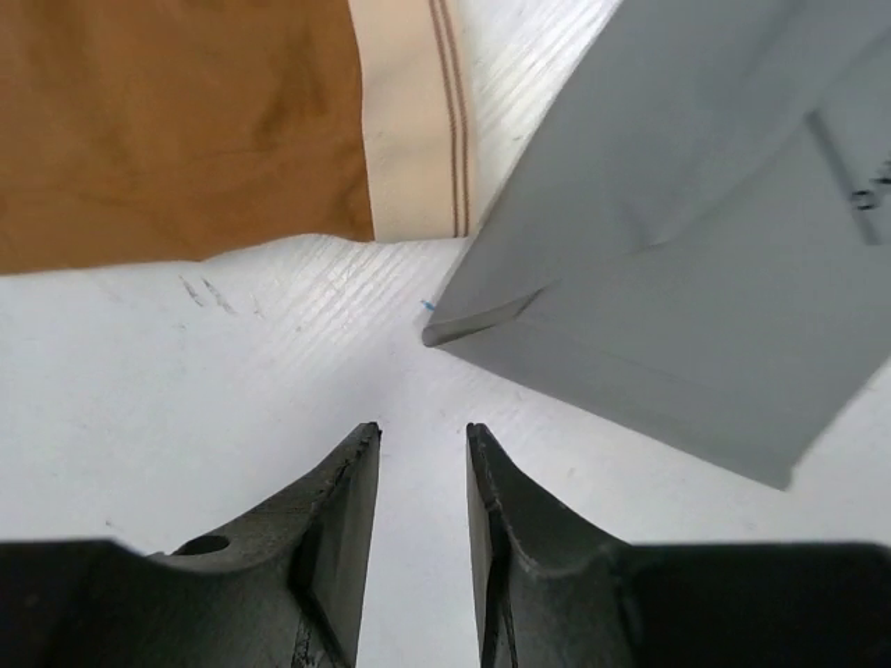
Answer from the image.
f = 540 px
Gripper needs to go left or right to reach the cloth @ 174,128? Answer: left
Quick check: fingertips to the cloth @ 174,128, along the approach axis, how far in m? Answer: 0.114 m
